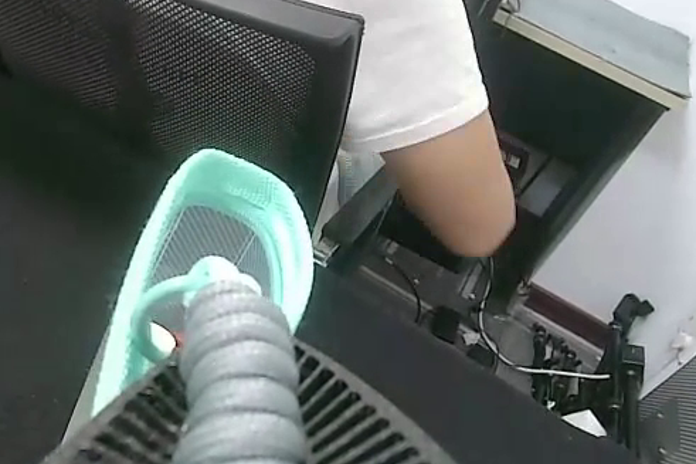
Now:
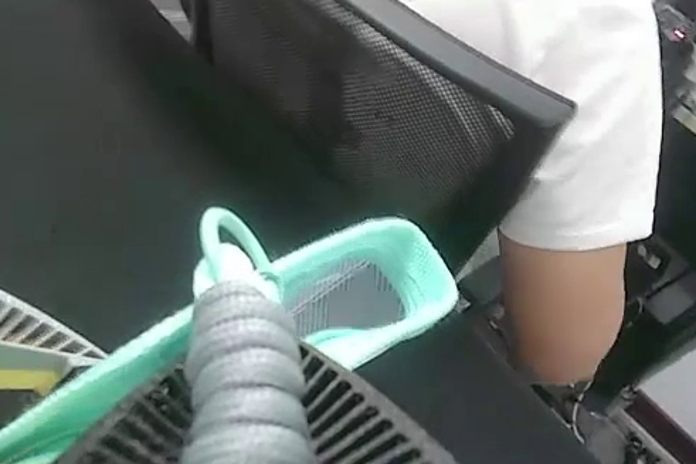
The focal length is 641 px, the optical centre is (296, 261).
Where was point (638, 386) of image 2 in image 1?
[530, 279]
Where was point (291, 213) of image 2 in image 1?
[115, 206]
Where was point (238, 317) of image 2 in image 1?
moved
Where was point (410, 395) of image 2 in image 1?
hidden
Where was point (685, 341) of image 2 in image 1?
[557, 227]
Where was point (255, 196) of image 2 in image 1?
[71, 198]
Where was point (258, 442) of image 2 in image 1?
moved
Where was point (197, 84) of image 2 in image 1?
out of view
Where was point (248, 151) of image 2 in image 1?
[55, 152]
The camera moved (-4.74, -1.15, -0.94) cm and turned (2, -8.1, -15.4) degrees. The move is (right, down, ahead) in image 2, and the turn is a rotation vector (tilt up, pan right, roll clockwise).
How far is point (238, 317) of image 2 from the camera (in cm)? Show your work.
Match in image 1: it moved, so can't triangulate
Depth ≈ 11.2 cm
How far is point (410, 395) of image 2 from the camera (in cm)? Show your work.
Match in image 1: hidden, so can't triangulate
Depth ≈ 41.9 cm
